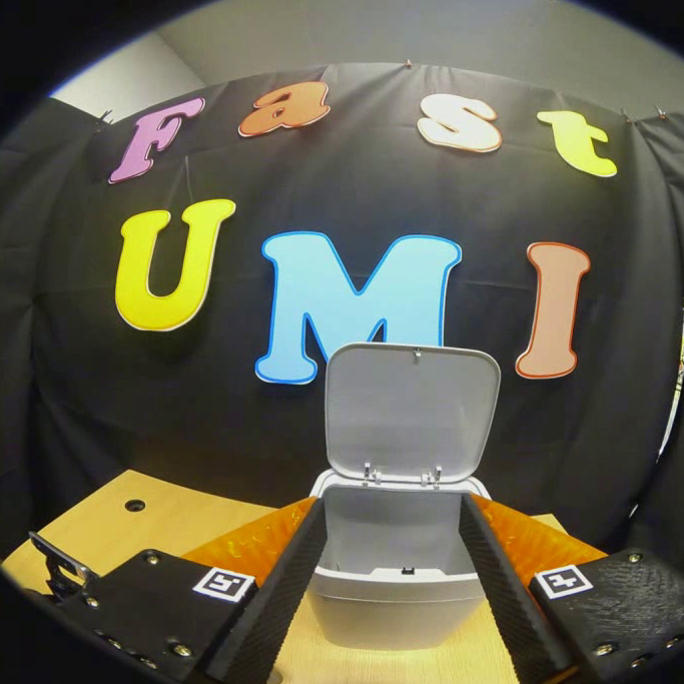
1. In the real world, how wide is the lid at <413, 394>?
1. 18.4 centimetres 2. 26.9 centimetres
1
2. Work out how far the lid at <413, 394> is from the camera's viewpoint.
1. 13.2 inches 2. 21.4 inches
1
